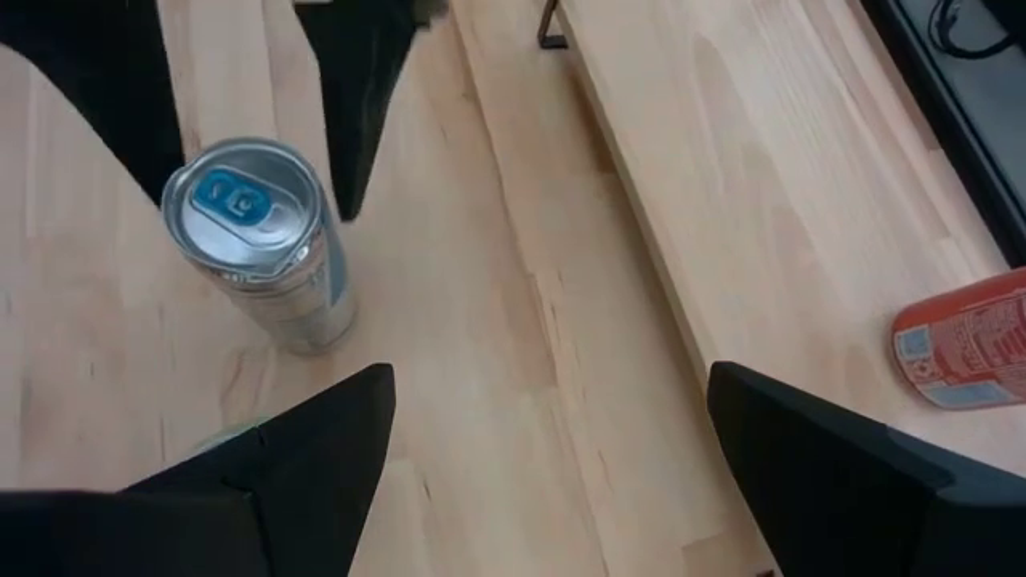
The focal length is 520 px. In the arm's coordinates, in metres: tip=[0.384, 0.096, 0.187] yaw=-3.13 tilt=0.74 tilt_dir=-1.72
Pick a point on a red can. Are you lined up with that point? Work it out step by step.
Red can: pixel (959, 330)
Spot straight below the gripper: (477, 450)
Gap right in the picture ≈ 0.239 m
Gap up in the picture ≈ 0.055 m
Picture right, in the arm's axes = (cos(yaw), sin(yaw)) = (cos(-3.13), sin(-3.13)) = (-1.000, -0.012)
Picture up, in the arm's axes = (-sin(yaw), cos(yaw)) = (0.012, -1.000)
Move = gap right × picture right + gap up × picture up = 0.239 × (-1.000, -0.012) + 0.055 × (0.012, -1.000) = (-0.238, -0.058) m
Goal = tip + move = (0.384, 0.096) + (-0.238, -0.058) = (0.146, 0.038) m
Length of the move = √((-0.238)² + (-0.058)²) = 0.245 m
Lined up (within 0.02 m)? 0.245 ≥ 0.02, so no
